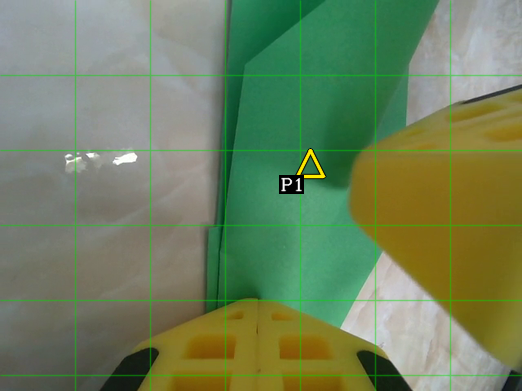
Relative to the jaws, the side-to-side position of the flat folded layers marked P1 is 0.015 m right.
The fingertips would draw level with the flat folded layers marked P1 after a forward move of 0.019 m.
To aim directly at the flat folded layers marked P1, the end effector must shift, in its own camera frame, up.
